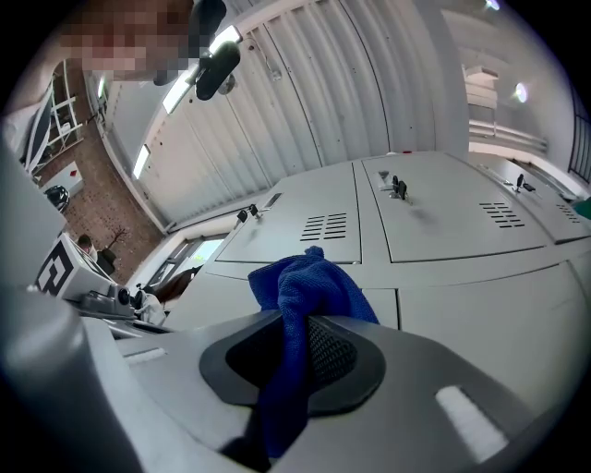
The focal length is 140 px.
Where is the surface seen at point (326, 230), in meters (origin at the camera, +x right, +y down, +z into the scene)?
(0.043, -0.011, 0.201)

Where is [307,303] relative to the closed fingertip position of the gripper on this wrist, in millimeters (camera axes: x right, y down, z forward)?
(15, -6, -11)

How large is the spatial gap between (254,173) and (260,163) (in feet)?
0.568

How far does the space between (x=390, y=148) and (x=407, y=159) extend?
1.181m

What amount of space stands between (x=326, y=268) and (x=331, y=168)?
0.427 metres

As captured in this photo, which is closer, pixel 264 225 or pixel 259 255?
pixel 259 255

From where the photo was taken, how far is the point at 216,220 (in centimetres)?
201.8

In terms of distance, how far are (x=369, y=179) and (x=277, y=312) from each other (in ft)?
1.042

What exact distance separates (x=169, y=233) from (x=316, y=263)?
14.861 ft

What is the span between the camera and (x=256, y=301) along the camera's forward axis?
0.489 ft

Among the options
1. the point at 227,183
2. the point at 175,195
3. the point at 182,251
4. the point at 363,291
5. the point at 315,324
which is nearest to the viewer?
the point at 315,324

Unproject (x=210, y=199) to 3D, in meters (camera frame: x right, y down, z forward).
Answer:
(-1.496, -0.673, 2.136)

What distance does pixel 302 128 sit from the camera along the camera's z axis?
1.188 metres

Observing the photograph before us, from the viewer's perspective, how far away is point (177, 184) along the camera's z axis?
207.0cm

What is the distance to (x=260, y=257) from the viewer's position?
0.209 metres

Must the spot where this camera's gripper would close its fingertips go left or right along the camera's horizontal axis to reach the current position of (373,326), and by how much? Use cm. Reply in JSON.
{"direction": "right", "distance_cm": 5.0}

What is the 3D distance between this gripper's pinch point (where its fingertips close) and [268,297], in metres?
0.025

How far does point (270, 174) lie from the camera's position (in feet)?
5.323

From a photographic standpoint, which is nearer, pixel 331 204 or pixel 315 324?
pixel 315 324

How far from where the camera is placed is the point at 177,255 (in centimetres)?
254.8

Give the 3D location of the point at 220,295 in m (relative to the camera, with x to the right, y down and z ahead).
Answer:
(-0.109, 0.081, 0.176)

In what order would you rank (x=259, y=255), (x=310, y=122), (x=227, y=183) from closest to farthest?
(x=259, y=255) < (x=310, y=122) < (x=227, y=183)

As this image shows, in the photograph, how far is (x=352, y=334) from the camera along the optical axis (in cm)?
6.1

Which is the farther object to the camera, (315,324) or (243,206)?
(243,206)

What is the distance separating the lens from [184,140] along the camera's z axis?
57.95 inches

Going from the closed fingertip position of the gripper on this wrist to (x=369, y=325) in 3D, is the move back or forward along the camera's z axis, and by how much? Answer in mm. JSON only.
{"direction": "back", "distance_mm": 39}

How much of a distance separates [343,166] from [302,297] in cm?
44.3
